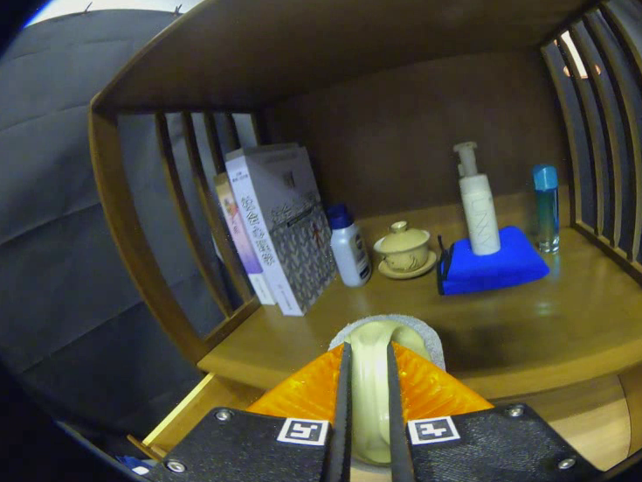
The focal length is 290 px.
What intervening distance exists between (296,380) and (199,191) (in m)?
0.34

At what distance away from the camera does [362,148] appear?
443 millimetres

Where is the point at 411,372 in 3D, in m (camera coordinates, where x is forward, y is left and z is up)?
(0.112, -0.038, -0.068)

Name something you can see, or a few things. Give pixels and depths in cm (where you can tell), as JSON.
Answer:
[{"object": "small white bottle", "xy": [349, 247], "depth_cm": 38.3}, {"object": "lidded teacup", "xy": [403, 248], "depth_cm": 35.8}, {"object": "opened drawer", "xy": [183, 415]}, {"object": "slim blue-capped bottle", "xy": [546, 209], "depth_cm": 29.4}, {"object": "cabinet", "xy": [410, 12], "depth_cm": 18.4}, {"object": "pump bottle", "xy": [479, 200], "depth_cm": 33.0}]

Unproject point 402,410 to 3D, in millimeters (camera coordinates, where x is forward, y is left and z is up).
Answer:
(83, -26, -71)

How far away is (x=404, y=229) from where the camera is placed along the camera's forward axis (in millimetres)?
384

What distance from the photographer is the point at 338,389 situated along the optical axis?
0.10 meters

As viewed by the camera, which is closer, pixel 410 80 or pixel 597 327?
pixel 597 327

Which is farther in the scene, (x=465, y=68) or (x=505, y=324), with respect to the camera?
(x=465, y=68)

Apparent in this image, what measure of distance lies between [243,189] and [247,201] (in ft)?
0.06

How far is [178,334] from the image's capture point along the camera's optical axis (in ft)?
0.99

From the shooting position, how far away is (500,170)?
0.37 meters

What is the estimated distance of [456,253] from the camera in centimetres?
36.9

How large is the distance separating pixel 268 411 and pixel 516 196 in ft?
1.52

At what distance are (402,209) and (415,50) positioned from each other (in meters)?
0.29

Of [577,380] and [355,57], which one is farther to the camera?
[355,57]

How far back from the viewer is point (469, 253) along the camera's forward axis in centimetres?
36.0

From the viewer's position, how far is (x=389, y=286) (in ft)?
1.24
